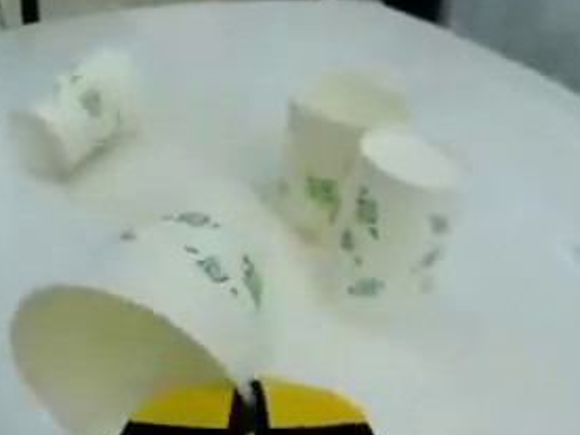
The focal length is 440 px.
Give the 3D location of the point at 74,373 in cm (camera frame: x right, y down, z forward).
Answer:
(-5.6, 4.3, 10.4)

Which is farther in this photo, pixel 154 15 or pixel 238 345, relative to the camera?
pixel 154 15

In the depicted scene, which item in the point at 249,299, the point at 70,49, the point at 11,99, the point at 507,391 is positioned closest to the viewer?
the point at 249,299

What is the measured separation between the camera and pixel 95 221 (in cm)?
24.3

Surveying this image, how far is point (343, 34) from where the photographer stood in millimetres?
691

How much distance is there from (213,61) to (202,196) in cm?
26.2

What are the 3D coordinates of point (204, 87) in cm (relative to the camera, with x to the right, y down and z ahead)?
(-8.3, -12.8, 42.1)

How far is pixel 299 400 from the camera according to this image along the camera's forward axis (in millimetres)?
103

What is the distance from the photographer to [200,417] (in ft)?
0.303

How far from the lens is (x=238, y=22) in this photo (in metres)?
0.658

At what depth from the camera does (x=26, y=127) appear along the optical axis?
0.247 m

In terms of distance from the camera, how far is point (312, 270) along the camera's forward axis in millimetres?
244

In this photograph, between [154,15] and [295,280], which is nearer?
[295,280]

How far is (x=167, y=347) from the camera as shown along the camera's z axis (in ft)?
0.330

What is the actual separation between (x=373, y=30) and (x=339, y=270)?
66.2 cm

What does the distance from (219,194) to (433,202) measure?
0.482 feet

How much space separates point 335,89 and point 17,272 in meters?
0.203
